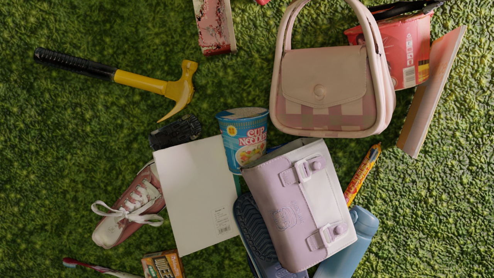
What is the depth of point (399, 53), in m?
0.542
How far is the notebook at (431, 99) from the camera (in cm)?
59.7
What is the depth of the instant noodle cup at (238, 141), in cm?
65.2
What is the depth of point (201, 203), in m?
0.671
